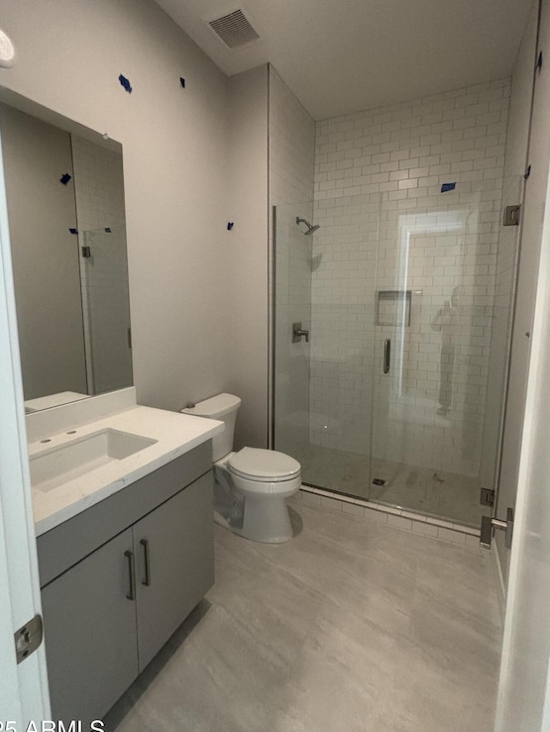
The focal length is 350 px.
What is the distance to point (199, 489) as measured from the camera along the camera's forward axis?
57.7 inches

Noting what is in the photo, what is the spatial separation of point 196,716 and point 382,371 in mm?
2224

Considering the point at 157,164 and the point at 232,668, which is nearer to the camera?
the point at 232,668

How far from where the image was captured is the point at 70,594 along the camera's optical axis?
3.29 feet

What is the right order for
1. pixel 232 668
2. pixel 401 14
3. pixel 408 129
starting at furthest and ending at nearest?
1. pixel 408 129
2. pixel 401 14
3. pixel 232 668

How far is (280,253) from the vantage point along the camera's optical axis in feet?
8.19

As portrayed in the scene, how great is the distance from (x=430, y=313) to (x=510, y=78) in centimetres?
162

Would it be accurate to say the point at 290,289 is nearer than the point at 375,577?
No

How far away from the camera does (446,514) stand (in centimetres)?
223

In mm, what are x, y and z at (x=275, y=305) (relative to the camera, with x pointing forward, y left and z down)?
(2474, -1, -438)

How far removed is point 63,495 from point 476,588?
6.22 feet

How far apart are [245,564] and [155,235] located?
181cm

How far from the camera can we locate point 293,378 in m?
2.83

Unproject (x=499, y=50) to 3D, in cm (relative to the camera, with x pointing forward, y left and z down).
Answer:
(196, -134, -188)

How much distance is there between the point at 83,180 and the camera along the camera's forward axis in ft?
4.85

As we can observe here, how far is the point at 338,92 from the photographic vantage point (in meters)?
2.43

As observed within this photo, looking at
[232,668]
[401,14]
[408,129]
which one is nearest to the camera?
[232,668]

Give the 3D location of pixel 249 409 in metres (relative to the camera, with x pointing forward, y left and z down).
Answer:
(2.57, 0.18, 0.31)

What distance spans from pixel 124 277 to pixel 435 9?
2099 millimetres

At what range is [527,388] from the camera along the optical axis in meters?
0.62

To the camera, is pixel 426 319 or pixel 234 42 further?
pixel 426 319

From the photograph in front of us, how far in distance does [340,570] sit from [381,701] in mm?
605

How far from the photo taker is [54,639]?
960 millimetres
